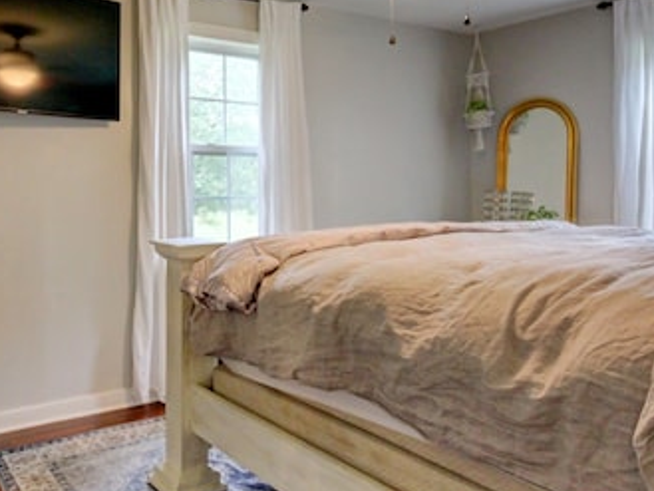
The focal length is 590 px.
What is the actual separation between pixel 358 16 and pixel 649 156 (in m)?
1.96

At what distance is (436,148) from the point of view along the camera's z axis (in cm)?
468

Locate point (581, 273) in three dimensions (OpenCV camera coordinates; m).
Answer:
(0.50, 0.05, 1.31)

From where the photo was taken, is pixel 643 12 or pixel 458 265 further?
pixel 643 12

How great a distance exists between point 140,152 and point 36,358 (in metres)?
1.19

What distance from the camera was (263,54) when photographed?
3545 mm

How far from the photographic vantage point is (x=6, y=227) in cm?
270

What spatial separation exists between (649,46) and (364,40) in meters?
1.67

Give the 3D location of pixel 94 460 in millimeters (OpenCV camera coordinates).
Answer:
(-993, 913, 2461)

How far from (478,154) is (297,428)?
11.9 ft

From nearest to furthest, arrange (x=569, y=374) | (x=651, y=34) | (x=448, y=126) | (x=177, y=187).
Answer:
(x=569, y=374), (x=177, y=187), (x=651, y=34), (x=448, y=126)

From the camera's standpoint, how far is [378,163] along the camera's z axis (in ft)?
14.2

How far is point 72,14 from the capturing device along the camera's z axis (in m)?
2.70

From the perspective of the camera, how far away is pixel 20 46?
2545 millimetres

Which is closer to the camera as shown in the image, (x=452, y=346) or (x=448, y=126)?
(x=452, y=346)

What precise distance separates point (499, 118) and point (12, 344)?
370 cm

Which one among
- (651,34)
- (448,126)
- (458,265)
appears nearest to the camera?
(458,265)

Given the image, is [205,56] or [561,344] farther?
[205,56]

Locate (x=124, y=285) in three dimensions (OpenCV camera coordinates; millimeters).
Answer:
(-1103, 216, 3108)

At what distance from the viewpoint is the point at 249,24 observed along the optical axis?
3532 mm

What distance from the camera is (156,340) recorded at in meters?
3.17

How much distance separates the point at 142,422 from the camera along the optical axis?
114 inches

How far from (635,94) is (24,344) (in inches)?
147
